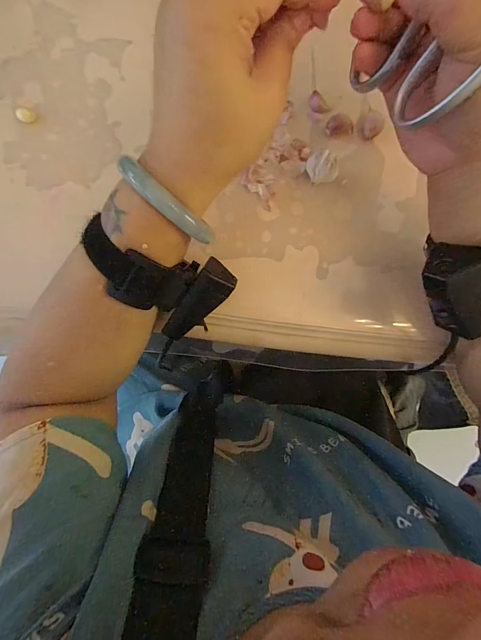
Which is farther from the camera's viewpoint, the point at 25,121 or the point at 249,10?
the point at 25,121

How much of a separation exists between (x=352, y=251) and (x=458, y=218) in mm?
94

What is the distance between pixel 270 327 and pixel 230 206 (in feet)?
0.383

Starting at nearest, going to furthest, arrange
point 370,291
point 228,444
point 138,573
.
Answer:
point 138,573, point 370,291, point 228,444

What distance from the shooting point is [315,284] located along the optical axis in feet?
0.950

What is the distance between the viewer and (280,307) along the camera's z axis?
0.953 feet

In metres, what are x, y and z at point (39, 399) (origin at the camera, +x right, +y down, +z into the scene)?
(-0.153, 0.060, 0.242)

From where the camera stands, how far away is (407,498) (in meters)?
0.259

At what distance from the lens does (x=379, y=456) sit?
30.8 centimetres

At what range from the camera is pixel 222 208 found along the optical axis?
0.291m

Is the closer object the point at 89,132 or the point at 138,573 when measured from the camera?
the point at 138,573

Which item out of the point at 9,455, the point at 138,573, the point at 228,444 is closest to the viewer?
the point at 138,573

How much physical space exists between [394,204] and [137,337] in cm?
25.6

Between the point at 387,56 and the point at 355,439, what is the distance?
1.064 feet

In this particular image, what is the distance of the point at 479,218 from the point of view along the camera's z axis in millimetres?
195

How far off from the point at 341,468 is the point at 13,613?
261 millimetres

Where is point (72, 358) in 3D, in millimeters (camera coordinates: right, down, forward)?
(-122, 28, 232)

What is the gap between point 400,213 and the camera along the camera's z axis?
0.293 m

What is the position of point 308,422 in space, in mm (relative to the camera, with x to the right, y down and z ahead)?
(83, 126, 392)

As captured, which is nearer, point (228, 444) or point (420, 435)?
point (228, 444)

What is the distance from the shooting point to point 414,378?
0.674 metres

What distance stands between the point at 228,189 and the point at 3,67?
0.783ft

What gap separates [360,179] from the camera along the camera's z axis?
29.3 cm
